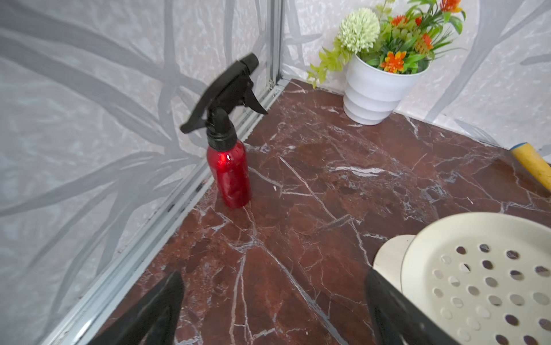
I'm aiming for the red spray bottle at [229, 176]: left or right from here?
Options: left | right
left
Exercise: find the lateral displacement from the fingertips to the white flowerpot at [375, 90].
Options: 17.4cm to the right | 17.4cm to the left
17.4cm to the right
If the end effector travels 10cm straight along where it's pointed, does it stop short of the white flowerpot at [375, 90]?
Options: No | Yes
Yes
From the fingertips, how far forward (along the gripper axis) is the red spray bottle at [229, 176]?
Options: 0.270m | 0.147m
0.147m
